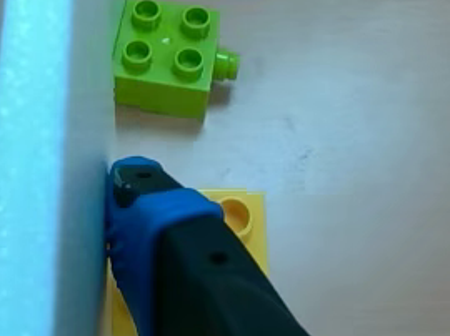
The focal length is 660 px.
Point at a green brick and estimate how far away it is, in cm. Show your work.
Location: (170, 55)
Edges: (167, 116), (183, 5)
Apparent size = sqrt((183 - 167)**2 + (116 - 5)**2) = 112 px
True size ~ 3.7 cm
Depth = focal length * true size / apparent size = 660 * 3.7 / 112 = 21.8 cm
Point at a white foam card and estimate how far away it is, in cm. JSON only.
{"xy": [54, 19], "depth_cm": 8.2}
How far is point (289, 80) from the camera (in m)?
0.235
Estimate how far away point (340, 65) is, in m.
0.238
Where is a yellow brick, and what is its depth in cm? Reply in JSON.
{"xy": [249, 218], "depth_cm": 17.4}
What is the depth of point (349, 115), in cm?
23.0
